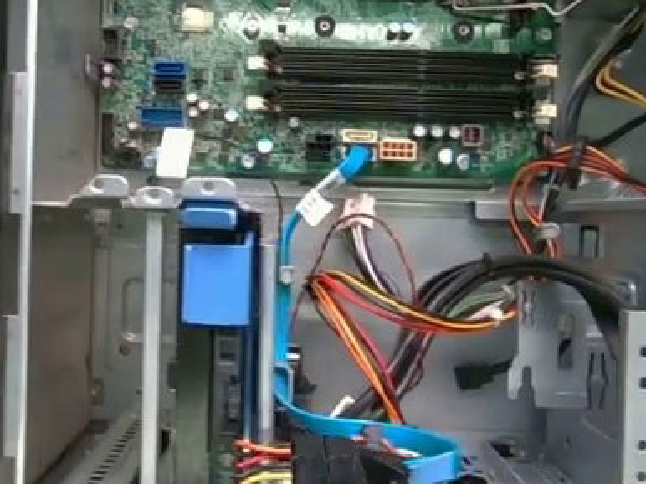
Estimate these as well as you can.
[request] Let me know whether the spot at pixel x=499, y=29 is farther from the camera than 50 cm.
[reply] no
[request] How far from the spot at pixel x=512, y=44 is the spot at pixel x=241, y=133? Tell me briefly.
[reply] Close to 15.6 cm.
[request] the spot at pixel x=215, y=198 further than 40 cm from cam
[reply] no
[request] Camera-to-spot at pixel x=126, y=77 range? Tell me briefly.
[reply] Close to 35.1 cm.
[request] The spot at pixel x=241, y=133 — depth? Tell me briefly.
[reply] Roughly 35.5 cm.
